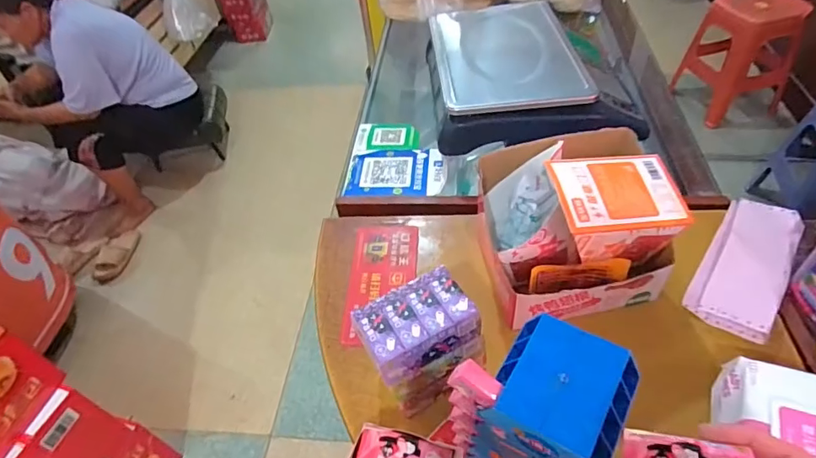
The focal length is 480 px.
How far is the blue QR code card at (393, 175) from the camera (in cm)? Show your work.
Edge pixels: (346, 176), (446, 172)
Physical size ~ 17.2 cm
Size in pixels = sqrt((446 - 346)**2 + (176 - 172)**2) = 100 px
Distance from the camera = focal length * physical size / size in pixels = 480 * 17.2 / 100 = 82.6 cm
